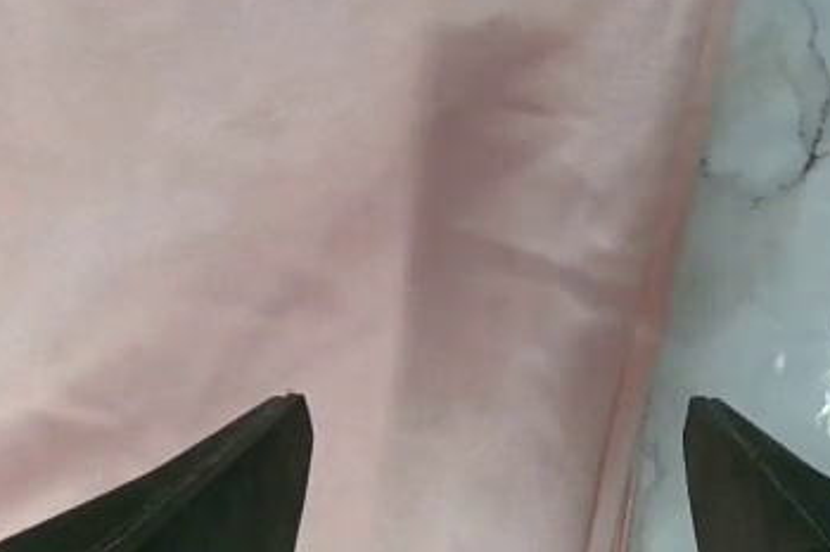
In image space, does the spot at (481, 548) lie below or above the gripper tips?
The spot at (481, 548) appears below the gripper tips in the photo.
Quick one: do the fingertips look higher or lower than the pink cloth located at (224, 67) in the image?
The fingertips are lower in the image.
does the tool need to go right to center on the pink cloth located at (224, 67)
no
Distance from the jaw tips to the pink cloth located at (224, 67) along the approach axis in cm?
8.1 cm in the pointing direction.
